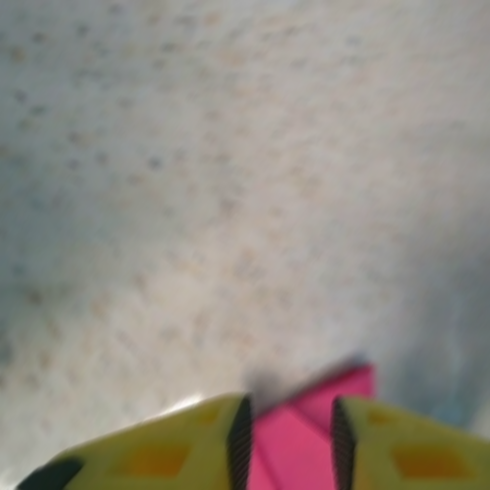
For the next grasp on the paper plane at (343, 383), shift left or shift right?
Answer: Right
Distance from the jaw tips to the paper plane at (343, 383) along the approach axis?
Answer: About 8.0 centimetres
